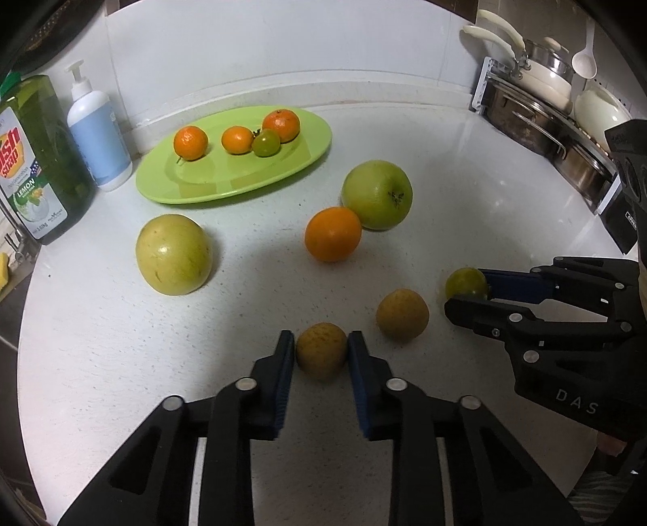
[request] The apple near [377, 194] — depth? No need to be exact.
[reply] 15 cm or so.
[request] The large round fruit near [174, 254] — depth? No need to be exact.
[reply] 12 cm or so.
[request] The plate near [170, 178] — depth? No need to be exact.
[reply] 21 cm or so.
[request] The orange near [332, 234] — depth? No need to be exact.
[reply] 14 cm or so.
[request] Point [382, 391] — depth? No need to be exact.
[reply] 8 cm or so.
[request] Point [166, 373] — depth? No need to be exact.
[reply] 12 cm or so.
